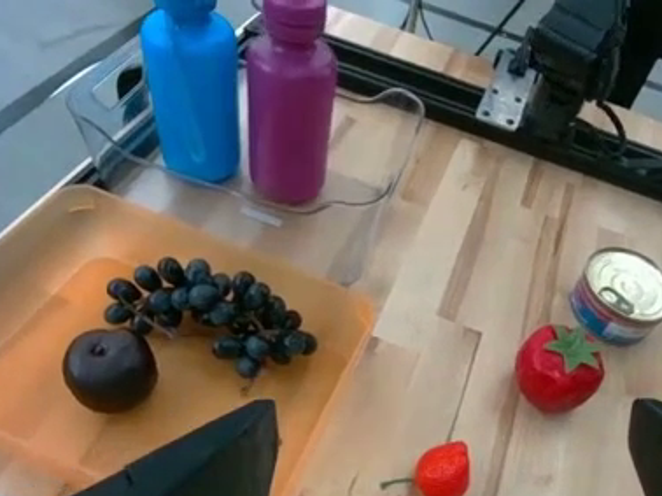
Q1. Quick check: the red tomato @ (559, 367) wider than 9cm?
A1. nope

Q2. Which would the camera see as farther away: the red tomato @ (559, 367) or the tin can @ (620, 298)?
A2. the tin can

